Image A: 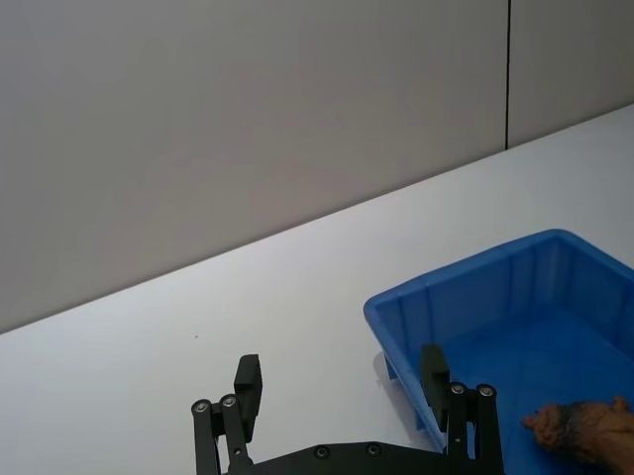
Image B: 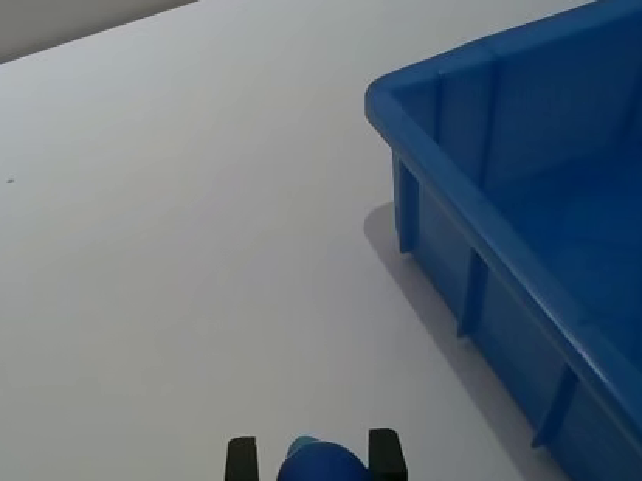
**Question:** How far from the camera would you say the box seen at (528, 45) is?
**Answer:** Roughly 214 mm.

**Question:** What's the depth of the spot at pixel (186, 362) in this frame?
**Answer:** The spot at pixel (186, 362) sits about 220 mm away.

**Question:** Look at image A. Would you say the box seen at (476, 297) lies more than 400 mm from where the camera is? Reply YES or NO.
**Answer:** NO

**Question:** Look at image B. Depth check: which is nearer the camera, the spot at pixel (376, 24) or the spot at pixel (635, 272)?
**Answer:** The spot at pixel (635, 272), by the look of it.

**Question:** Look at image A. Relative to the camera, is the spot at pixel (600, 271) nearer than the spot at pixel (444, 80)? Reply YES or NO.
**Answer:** YES

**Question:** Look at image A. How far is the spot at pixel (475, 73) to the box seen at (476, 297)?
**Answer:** 349 mm

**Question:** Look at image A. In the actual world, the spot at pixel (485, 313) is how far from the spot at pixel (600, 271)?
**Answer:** Looks like 84 mm.

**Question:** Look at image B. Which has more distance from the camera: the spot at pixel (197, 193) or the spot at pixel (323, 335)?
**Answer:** The spot at pixel (197, 193) is deeper.

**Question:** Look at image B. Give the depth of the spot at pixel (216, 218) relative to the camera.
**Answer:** About 266 mm from the camera.

